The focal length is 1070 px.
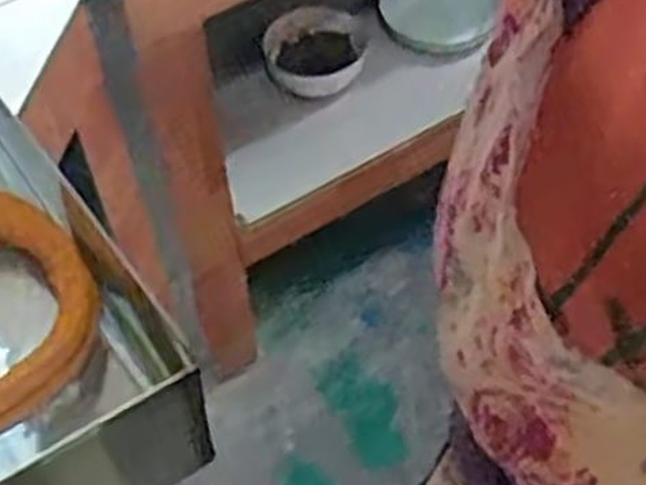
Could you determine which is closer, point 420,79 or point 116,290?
point 116,290

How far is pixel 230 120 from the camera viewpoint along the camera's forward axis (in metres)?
1.48

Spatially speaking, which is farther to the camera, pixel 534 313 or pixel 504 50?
pixel 504 50

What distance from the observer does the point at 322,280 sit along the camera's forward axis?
5.663 feet

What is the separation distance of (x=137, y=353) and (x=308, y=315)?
1059 mm

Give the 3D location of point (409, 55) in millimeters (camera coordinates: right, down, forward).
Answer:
(120, -261, 1497)

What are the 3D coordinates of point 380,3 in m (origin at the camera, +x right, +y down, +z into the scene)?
(0.085, -0.354, 1.585)

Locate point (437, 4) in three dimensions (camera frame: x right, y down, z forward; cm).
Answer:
(17.0, -35.3, 159.4)

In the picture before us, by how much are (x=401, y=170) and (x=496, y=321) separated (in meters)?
1.21

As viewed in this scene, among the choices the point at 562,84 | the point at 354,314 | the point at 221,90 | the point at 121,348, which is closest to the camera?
the point at 562,84

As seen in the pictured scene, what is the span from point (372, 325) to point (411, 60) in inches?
16.55

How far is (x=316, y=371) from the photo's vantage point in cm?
162.2

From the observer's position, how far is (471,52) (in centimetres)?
155.3

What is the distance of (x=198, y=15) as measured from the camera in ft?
3.64

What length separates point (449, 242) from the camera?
1.056 feet

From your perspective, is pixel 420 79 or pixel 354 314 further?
pixel 354 314

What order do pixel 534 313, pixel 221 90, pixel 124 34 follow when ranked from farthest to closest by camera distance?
pixel 221 90 > pixel 124 34 > pixel 534 313

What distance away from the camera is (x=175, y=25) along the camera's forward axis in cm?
110.3

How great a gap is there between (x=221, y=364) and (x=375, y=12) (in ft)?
1.91

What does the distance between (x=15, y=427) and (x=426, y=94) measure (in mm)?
1003

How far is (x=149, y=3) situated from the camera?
1.05 metres

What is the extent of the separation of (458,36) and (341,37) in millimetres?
173

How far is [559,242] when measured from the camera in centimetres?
28.8
